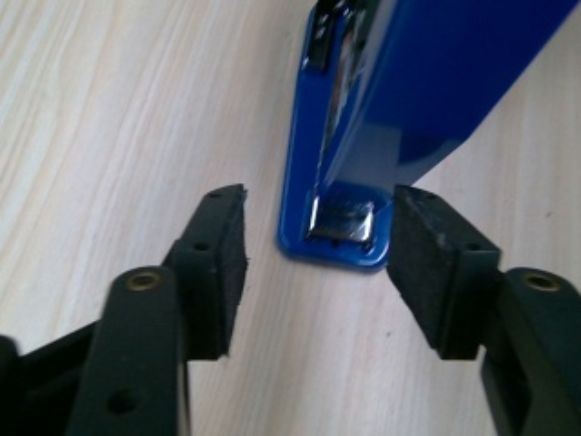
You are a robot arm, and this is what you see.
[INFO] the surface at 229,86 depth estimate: 19.0 centimetres
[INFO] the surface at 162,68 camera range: 19.1 centimetres
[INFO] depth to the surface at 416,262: 9.1 centimetres
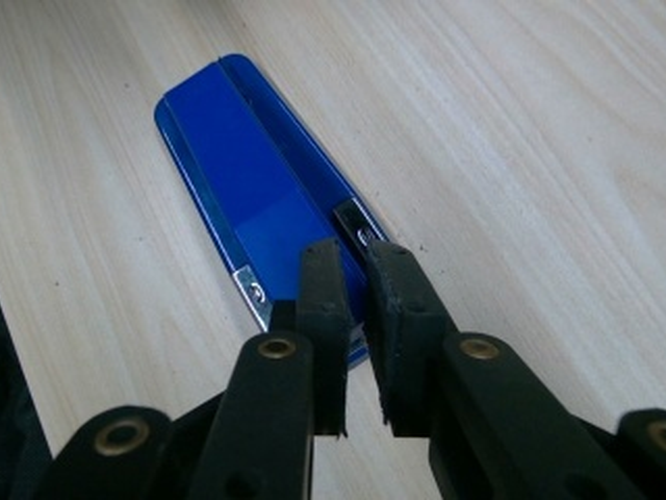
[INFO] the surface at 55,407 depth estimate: 17.6 centimetres
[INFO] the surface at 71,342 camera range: 18.1 centimetres
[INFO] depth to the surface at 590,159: 17.1 centimetres
